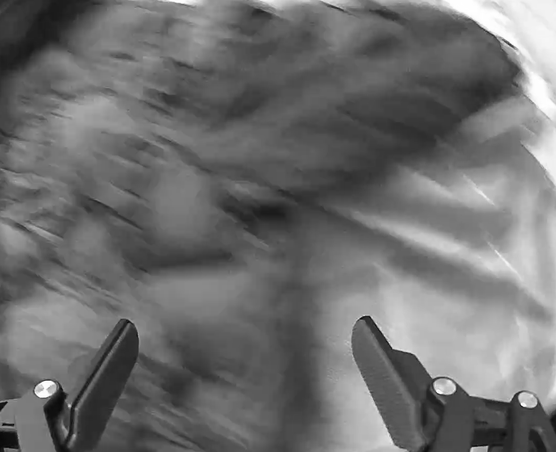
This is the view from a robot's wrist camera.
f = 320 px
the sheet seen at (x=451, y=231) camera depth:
0.25 meters
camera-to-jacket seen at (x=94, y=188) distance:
0.22 meters
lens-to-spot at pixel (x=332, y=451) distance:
0.21 meters
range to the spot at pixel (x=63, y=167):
0.22 meters
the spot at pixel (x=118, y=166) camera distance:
0.22 meters
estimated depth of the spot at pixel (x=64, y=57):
0.25 meters
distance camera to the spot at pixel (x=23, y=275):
0.20 meters
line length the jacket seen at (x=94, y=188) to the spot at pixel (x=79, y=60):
0.15 meters
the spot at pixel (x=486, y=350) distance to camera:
0.23 meters
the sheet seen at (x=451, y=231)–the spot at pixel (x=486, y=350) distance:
0.11 meters
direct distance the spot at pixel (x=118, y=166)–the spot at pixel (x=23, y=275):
0.12 meters
